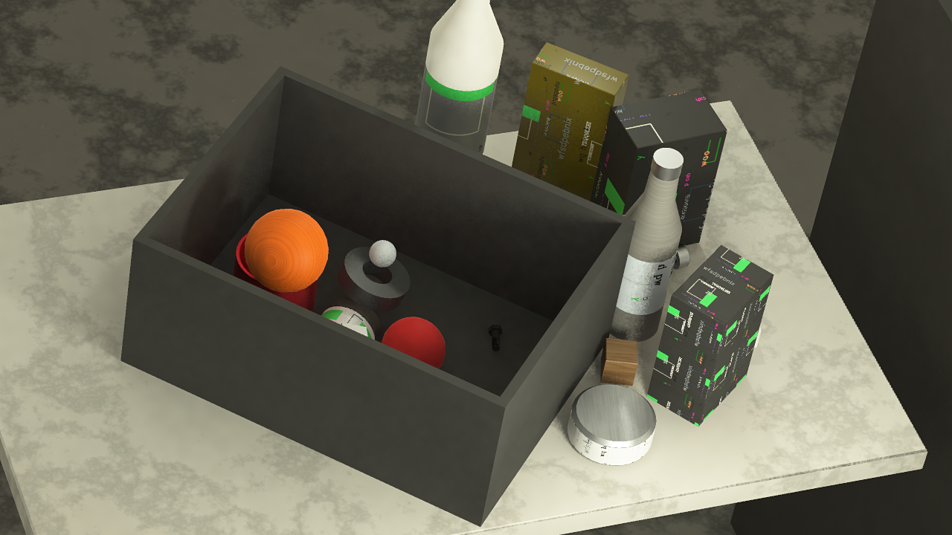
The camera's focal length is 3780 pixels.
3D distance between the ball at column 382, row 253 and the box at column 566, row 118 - 0.9 ft
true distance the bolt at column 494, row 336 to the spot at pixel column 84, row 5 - 5.3 ft
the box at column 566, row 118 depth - 12.8 ft
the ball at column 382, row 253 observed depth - 12.3 ft
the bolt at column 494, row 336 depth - 12.5 ft
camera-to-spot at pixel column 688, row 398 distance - 12.4 ft
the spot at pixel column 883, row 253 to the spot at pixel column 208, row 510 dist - 3.1 ft
